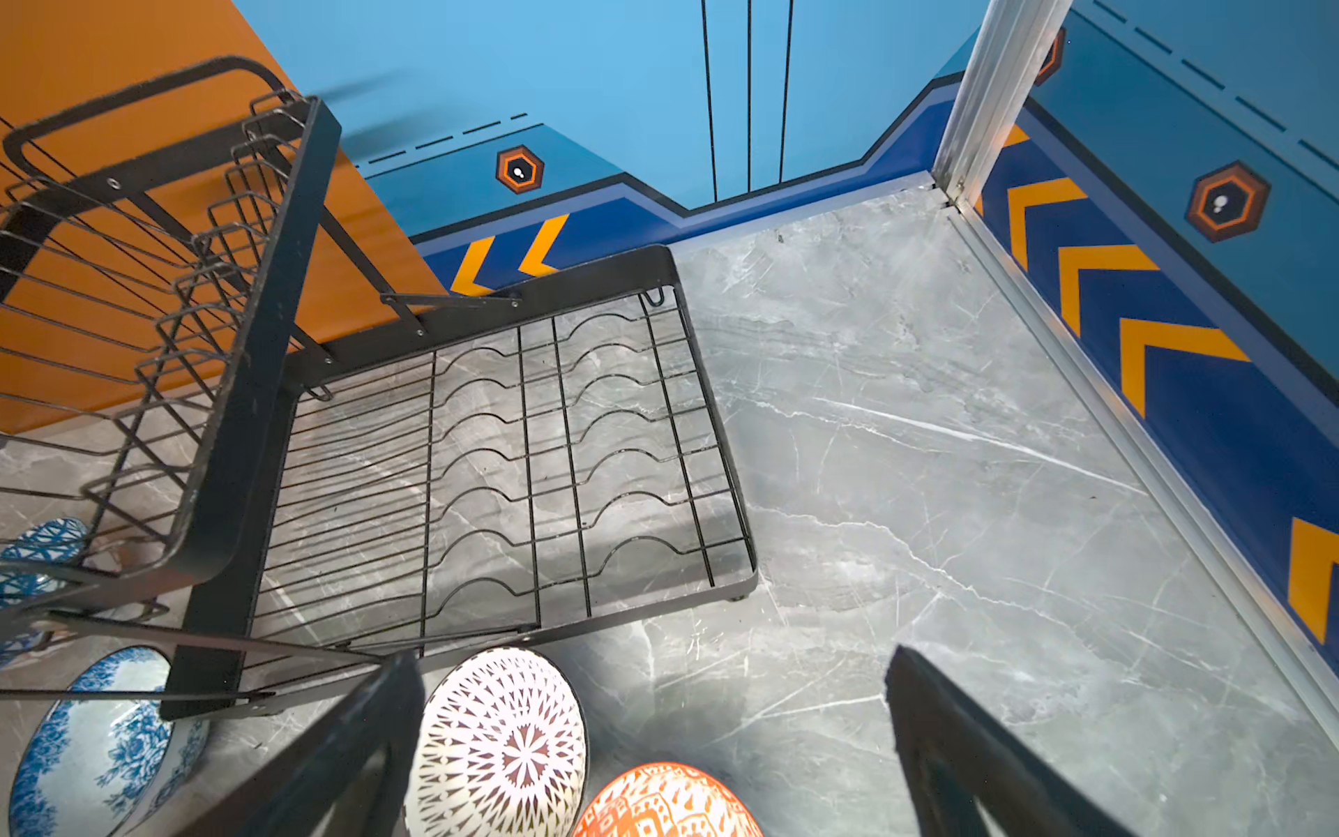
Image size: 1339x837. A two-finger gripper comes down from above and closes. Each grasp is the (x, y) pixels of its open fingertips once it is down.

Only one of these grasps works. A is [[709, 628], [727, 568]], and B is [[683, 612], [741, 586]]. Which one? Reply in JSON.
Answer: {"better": "A", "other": "too_narrow"}

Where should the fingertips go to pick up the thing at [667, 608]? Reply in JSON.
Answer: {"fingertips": [[701, 578], [712, 624]]}

